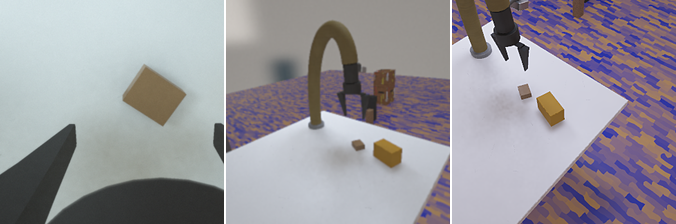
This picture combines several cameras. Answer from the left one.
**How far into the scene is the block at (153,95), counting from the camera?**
28.8cm

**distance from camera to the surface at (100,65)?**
30.5cm

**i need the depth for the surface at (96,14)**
29.0cm

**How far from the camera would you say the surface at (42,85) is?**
31.3cm

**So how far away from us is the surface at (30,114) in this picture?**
32.3cm

